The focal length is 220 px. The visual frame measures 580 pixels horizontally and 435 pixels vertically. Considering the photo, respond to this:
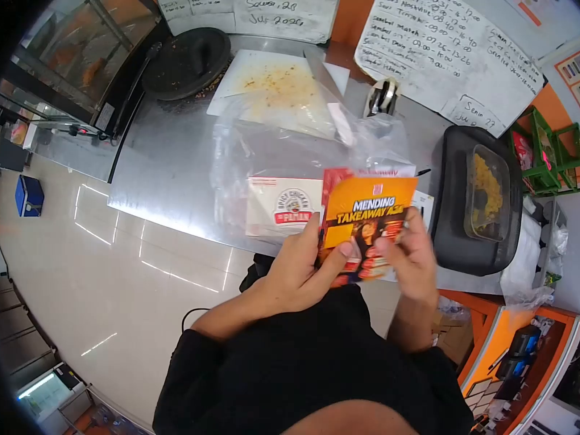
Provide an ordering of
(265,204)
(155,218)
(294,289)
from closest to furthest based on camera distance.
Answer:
(294,289) < (265,204) < (155,218)

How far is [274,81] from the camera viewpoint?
524 millimetres

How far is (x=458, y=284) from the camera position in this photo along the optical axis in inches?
28.12

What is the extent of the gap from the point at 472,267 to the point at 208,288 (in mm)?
1471

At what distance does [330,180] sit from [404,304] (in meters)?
0.249

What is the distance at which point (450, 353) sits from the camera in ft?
3.244

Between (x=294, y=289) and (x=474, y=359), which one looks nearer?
(x=294, y=289)

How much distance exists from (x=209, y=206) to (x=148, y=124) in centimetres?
35.1

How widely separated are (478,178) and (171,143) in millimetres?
926

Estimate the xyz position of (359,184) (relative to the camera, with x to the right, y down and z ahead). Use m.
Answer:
(0.064, -0.031, 0.198)

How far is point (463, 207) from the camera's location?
0.510 m

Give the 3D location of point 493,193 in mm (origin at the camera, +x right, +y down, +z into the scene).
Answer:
(661, -82, 495)

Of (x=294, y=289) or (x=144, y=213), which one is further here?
(x=144, y=213)

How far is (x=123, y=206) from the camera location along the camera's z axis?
51.3 centimetres

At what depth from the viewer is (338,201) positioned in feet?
0.659

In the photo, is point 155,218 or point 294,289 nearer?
point 294,289

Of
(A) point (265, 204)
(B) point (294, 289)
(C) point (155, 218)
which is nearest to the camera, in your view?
(B) point (294, 289)

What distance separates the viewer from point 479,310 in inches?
24.32

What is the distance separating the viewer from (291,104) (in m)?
0.521

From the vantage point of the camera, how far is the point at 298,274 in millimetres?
219

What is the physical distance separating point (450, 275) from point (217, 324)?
916 millimetres

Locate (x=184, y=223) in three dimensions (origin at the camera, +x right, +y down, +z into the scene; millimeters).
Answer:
(-265, 14, 514)

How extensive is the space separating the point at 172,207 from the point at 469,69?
0.908 meters
